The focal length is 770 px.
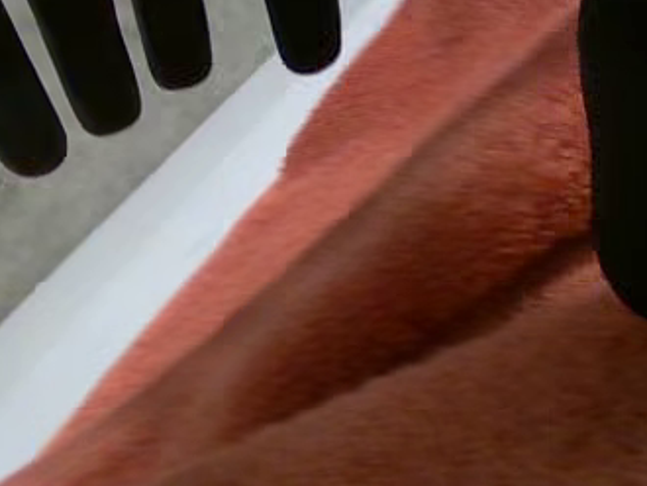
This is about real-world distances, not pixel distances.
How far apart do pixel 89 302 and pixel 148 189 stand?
0.217 meters

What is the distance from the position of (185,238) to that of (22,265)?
0.780ft

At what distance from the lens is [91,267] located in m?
0.489

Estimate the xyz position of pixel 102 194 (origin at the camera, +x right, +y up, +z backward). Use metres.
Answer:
(-0.183, 0.040, -0.631)

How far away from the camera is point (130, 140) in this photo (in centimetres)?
66.2

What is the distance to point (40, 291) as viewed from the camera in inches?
21.64

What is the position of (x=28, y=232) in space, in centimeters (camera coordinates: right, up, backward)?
(-22.5, 0.8, -57.7)

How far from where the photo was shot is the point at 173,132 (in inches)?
27.50

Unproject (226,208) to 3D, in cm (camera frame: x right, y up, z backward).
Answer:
(-4.9, 1.7, -38.4)

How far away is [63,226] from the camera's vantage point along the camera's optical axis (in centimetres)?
59.8

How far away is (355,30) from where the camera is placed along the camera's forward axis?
0.584 metres

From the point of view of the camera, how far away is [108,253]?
492 mm

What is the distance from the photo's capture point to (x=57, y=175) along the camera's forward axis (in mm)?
606

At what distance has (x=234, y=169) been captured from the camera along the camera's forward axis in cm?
44.6
